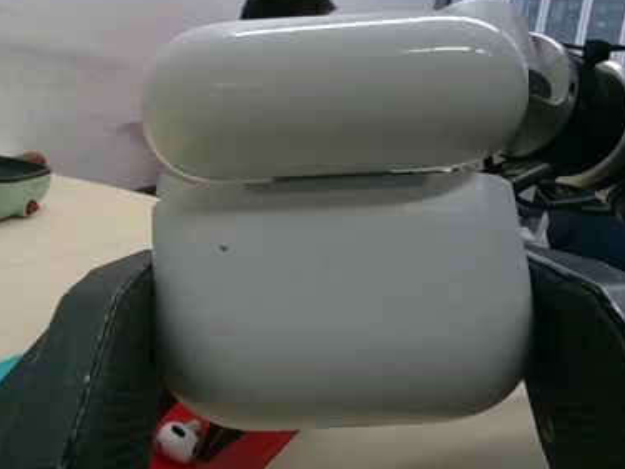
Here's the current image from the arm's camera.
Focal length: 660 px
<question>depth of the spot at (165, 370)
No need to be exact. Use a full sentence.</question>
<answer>Relative to the camera, the spot at (165, 370) sits at a depth of 3 inches.</answer>
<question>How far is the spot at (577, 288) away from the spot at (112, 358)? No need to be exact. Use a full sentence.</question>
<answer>The spot at (577, 288) and the spot at (112, 358) are 2 inches apart.</answer>
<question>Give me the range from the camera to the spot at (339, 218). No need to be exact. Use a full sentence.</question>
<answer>The distance between the lens and the spot at (339, 218) is 3 inches.</answer>
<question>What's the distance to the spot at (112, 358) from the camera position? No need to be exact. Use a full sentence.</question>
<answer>The camera sees the spot at (112, 358) at a depth of 3 inches.</answer>
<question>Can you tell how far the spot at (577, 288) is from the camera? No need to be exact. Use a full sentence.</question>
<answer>From the lens, the spot at (577, 288) is about 3 inches away.</answer>
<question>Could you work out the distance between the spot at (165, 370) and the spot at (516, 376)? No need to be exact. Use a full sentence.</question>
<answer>The segment joining the spot at (165, 370) and the spot at (516, 376) has a length of 2 inches.</answer>
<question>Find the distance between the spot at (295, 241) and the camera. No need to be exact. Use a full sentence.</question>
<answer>Along the camera's viewing axis, the spot at (295, 241) is 3 inches out.</answer>
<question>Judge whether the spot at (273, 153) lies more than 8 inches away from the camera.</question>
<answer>no</answer>
